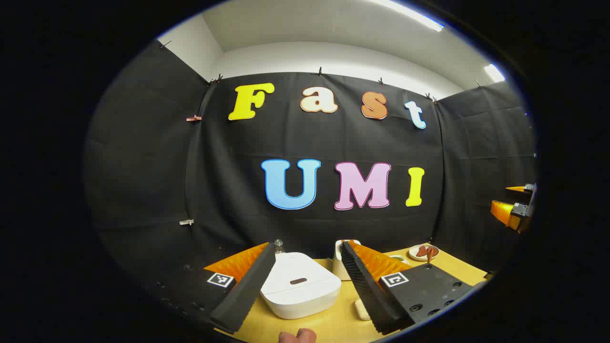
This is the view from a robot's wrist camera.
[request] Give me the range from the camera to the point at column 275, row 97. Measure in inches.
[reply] 34.2 inches.
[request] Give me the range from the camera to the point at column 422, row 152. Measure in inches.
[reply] 34.4 inches.
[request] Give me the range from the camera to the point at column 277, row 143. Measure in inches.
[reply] 33.7 inches.
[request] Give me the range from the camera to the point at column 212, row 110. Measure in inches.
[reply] 33.3 inches.
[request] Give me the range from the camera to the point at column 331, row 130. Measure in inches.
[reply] 34.2 inches.
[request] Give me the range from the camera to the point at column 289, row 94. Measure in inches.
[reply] 34.3 inches.
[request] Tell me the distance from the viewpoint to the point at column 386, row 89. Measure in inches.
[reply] 35.2 inches.
